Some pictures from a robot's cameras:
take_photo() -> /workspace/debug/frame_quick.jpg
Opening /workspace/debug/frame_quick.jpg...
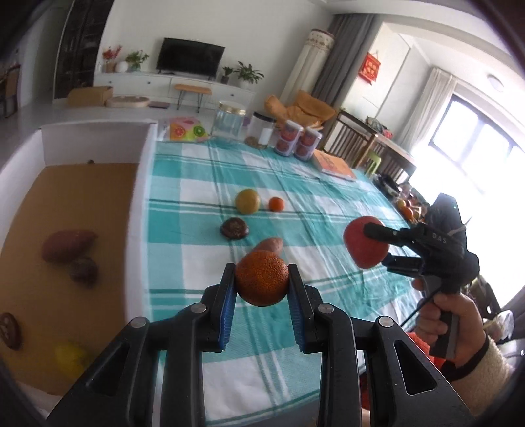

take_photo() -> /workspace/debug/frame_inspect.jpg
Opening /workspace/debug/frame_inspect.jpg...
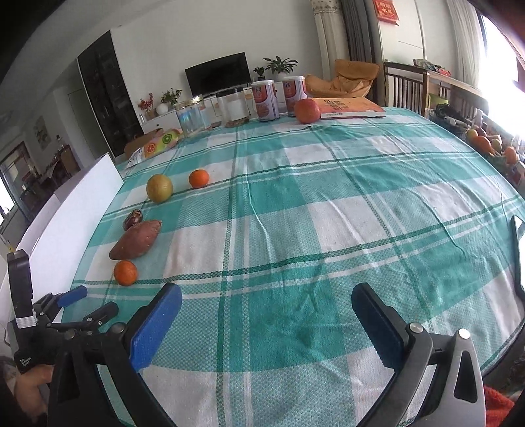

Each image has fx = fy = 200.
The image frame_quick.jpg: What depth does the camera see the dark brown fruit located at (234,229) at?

329 millimeters

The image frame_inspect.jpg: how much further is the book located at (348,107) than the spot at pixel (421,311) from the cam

341 millimeters

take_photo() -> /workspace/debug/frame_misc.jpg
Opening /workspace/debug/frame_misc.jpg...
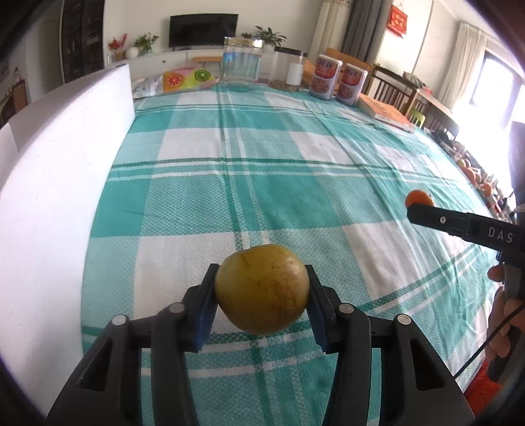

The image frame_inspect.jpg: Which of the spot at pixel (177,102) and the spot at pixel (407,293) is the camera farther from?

The spot at pixel (177,102)

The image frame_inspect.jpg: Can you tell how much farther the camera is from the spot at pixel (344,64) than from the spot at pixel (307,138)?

1256 millimeters

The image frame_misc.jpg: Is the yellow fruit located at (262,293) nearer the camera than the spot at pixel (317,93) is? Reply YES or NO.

YES

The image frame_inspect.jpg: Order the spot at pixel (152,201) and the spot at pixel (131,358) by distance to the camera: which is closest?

The spot at pixel (131,358)

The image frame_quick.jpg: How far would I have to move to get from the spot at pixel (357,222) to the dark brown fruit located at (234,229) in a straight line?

190 millimeters

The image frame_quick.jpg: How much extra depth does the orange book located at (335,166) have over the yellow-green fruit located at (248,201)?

386 millimeters

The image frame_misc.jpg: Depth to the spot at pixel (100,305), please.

101 millimeters

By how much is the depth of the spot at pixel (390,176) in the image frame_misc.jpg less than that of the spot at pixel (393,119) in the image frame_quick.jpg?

2293 millimeters

